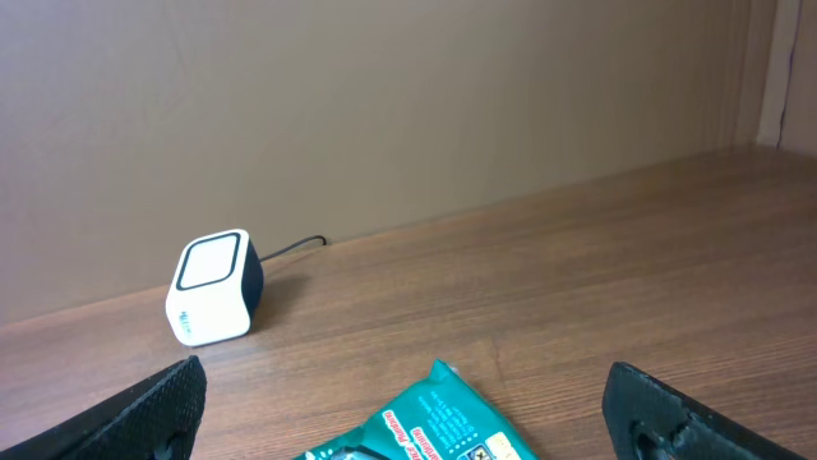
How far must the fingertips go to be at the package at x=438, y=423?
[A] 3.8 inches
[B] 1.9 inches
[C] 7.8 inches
[C] 7.8 inches
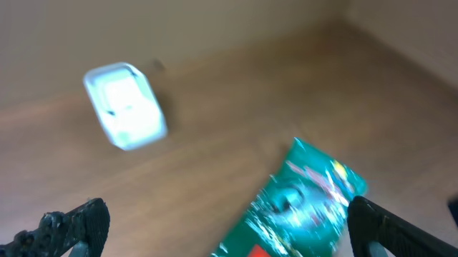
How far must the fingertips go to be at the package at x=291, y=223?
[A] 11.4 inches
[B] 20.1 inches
[A] 11.4 inches
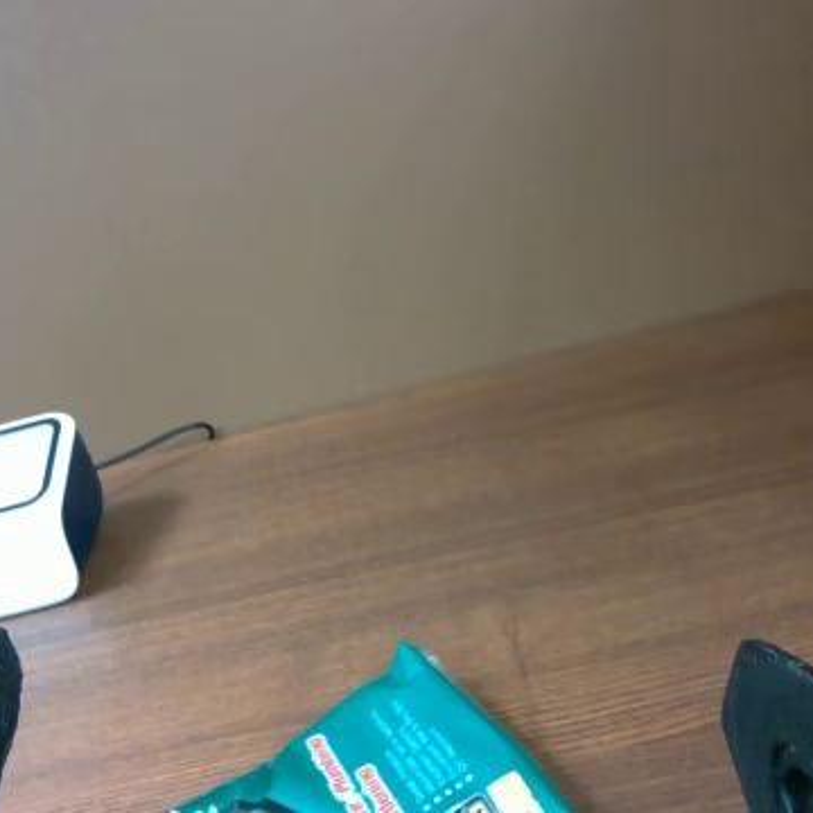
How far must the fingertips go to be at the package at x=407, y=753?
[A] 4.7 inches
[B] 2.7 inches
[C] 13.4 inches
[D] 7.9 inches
[D] 7.9 inches
